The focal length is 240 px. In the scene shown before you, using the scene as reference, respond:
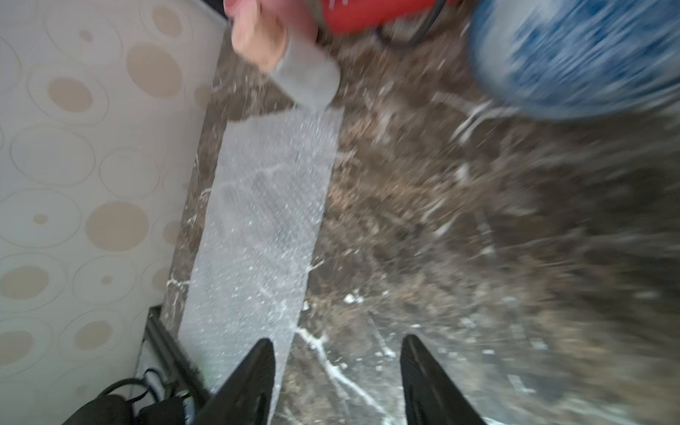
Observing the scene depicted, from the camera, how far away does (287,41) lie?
0.242 metres

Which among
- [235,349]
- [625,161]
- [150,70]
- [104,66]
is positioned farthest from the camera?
[150,70]

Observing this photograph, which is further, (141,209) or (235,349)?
(141,209)

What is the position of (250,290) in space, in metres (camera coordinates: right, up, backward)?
(-0.128, -0.104, -0.346)

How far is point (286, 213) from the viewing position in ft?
1.055

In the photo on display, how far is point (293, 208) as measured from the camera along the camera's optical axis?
0.314m

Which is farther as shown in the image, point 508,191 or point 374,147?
point 374,147

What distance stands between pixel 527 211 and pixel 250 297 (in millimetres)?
330

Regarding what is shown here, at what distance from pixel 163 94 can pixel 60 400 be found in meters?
0.639

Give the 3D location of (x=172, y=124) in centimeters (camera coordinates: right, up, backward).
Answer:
(-40.5, 19.8, -57.9)

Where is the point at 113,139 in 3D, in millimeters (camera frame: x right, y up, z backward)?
(-478, 143, -505)

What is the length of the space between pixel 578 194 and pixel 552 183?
1.4cm

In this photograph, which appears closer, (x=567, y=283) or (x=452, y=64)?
(x=567, y=283)

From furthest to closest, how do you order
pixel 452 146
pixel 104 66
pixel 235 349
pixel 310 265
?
pixel 104 66, pixel 235 349, pixel 310 265, pixel 452 146

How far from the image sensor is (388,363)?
0.207 meters

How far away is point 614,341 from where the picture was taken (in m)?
0.135

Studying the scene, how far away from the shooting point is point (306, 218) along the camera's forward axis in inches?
11.65

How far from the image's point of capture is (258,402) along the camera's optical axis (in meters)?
0.079

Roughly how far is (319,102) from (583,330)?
11.56 inches

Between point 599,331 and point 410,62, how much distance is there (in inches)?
9.44

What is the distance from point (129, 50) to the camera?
1.662ft

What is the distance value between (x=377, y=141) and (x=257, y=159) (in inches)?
8.72

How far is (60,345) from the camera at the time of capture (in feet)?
1.589
